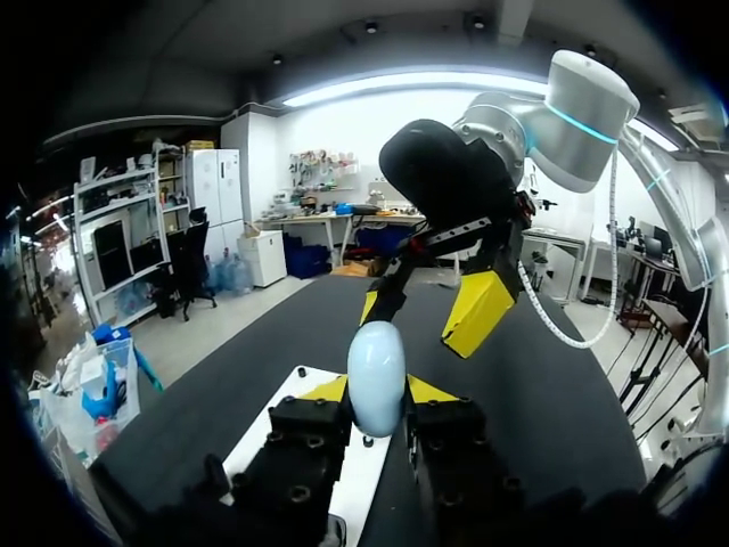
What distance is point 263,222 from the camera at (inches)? The camera is 121.7 inches from point 263,222.
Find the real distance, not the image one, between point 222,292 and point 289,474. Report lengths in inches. Straight line: 126.2 inches.
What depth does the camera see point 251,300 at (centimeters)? I'd estimate 236.4 centimeters.
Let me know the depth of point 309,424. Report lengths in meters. 0.062 meters or so.
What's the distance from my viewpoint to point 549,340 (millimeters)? It's 375 millimeters away.
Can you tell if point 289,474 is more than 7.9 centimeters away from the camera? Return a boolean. false
